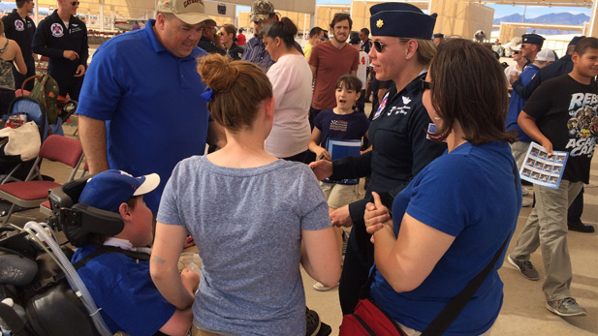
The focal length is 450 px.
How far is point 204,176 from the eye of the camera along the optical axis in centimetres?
124

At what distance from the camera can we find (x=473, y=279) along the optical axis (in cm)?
134

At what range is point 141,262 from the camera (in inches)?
64.8

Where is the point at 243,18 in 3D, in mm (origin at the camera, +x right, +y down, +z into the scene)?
(-6628, -17908, 54531)

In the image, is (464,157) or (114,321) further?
(114,321)

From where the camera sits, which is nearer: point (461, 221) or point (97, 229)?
point (461, 221)

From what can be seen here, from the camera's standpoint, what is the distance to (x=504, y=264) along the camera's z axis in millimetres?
3928

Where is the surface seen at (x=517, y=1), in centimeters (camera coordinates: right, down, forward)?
(1627, -1244, 3391)

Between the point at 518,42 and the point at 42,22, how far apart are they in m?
8.85

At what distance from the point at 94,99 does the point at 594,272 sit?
4.10 metres

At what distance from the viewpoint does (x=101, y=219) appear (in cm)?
145

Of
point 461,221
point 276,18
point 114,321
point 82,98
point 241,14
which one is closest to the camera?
point 461,221

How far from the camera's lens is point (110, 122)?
2.30 metres

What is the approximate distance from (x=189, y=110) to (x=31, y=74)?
5.95 m

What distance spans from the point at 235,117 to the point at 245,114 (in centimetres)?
3

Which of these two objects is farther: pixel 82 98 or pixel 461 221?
pixel 82 98

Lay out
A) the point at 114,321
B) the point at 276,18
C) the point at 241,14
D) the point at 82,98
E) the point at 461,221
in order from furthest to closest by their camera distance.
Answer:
the point at 241,14 → the point at 276,18 → the point at 82,98 → the point at 114,321 → the point at 461,221

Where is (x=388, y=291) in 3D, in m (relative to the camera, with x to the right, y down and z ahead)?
(0.29, 0.40, 1.46)

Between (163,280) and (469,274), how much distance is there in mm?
903

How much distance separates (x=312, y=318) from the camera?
5.66 ft

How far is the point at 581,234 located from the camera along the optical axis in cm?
469

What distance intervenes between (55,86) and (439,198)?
5.05 meters

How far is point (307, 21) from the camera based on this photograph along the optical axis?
142 ft
